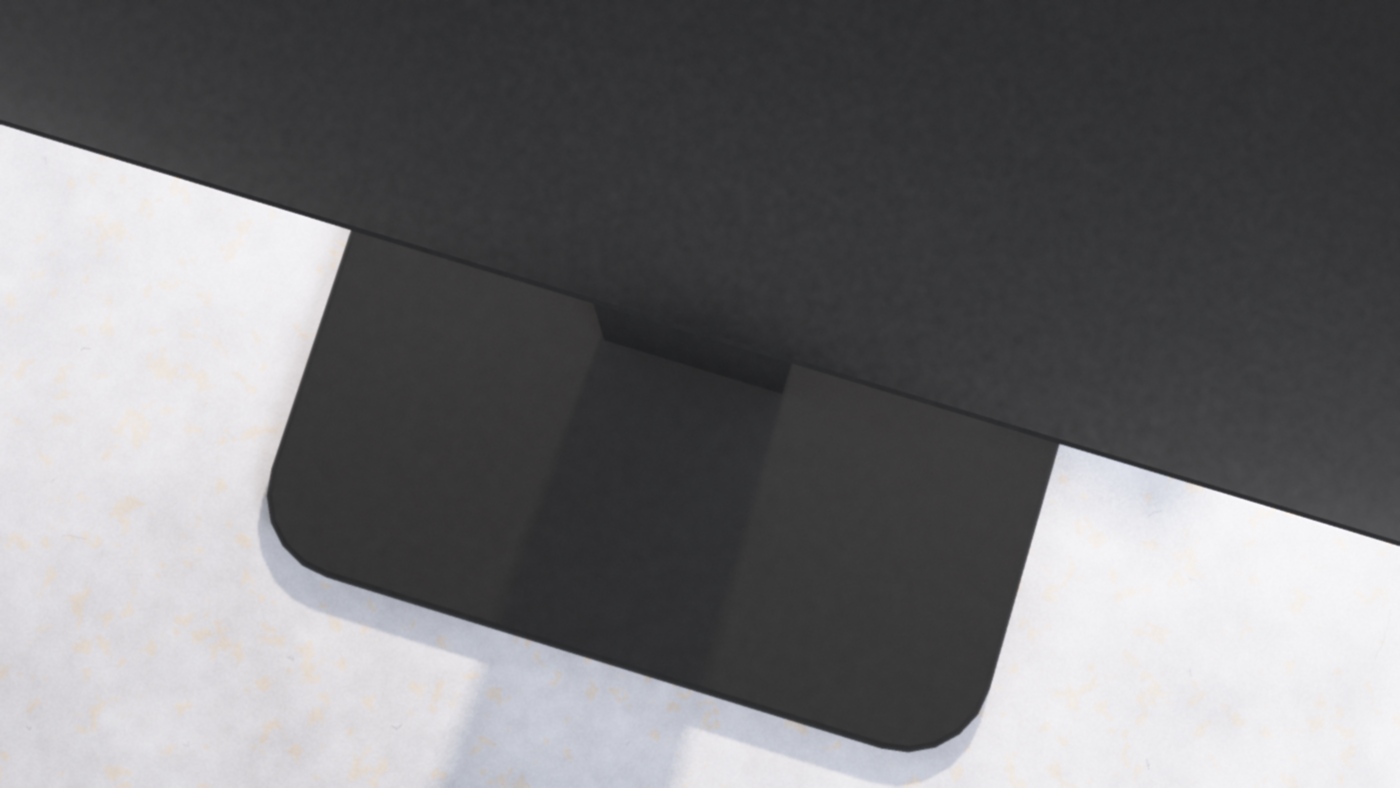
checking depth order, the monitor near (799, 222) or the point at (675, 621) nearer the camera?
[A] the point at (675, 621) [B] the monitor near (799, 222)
[B]
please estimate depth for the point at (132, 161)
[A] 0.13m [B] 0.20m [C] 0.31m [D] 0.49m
[D]
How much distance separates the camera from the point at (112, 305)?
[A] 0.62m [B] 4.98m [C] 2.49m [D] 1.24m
[A]
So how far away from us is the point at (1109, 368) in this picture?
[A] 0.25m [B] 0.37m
[B]
